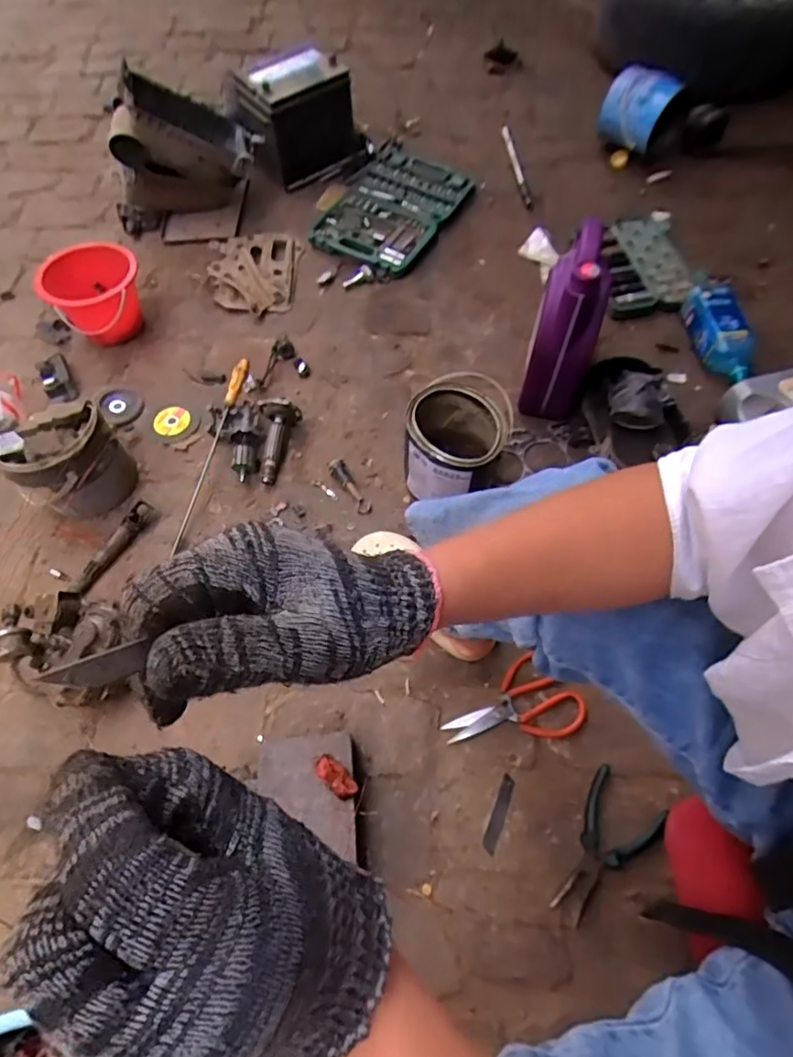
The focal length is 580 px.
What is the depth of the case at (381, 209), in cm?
118.3
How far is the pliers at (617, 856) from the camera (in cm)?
73.0
